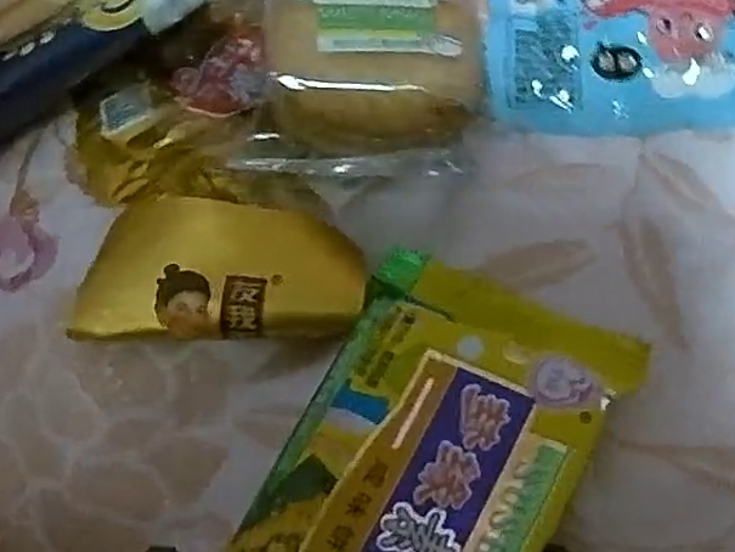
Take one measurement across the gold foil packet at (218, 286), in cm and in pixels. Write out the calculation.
Real size: about 3.0 cm
Endpoints: (218, 198), (218, 338)
Apparent size = 338 - 198 = 140 px
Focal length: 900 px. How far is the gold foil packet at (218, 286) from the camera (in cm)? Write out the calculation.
Distance = focal length * real size / apparent size = 900 * 3.0 / 140 = 19.3 cm
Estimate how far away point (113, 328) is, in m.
0.184
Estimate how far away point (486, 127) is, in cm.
20.0
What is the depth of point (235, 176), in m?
0.202
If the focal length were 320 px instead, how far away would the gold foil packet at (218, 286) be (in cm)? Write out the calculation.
Distance = focal length * real size / apparent size = 320 * 3.0 / 140 = 6.9 cm
